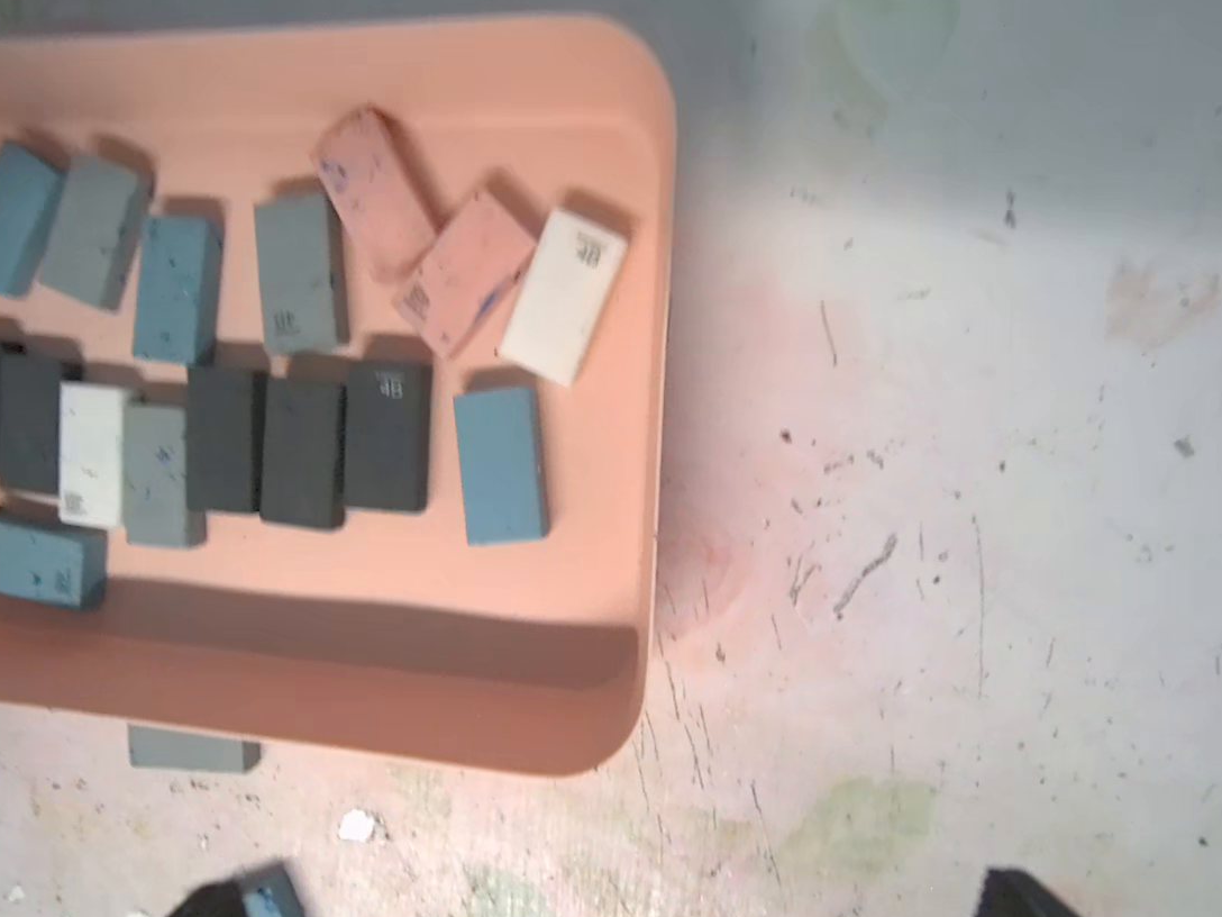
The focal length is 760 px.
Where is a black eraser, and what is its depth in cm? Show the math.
Pixel: (392, 389)
Opposite edges: (345, 434), (429, 438)
Size in the image = sqrt((429 - 345)^2 + (438 - 434)^2) = 84 px
Physical size: about 2.8 cm
Distance from the camera = focal length * physical size / size in the image = 760 * 2.8 / 84 = 25.3 cm
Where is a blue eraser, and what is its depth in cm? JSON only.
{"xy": [10, 220], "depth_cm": 26.0}
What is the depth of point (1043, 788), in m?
0.225
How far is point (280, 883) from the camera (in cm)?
26.7
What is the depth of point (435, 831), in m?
0.260
